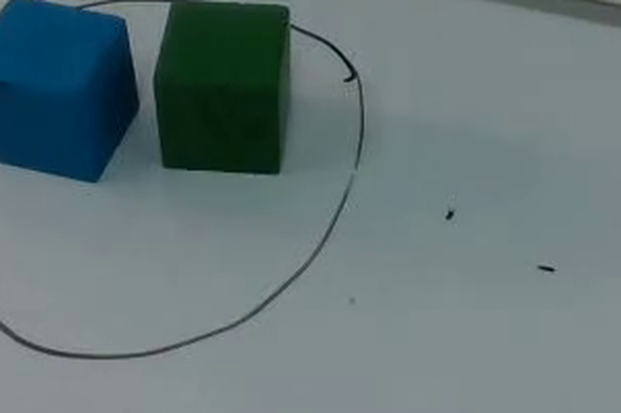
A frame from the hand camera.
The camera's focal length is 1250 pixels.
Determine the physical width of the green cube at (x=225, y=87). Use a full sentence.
A gripper closing on the green cube at (x=225, y=87) needs an opening of about 51 mm.
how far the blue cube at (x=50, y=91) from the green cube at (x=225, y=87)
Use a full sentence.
In the real scene, the blue cube at (x=50, y=91) and the green cube at (x=225, y=87) are separated by 66 mm, point to point.
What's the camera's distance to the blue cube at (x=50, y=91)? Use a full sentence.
The blue cube at (x=50, y=91) lies at roughly 475 mm from the camera.
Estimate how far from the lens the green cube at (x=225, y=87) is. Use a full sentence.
The depth of the green cube at (x=225, y=87) is 474 mm.
